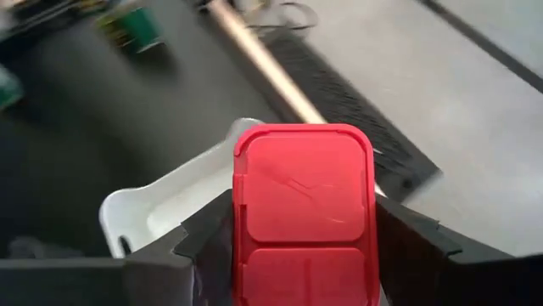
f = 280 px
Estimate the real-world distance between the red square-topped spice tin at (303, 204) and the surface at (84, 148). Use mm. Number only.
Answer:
438
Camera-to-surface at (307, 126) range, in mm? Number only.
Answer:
92
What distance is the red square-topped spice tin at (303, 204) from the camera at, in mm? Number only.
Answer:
86
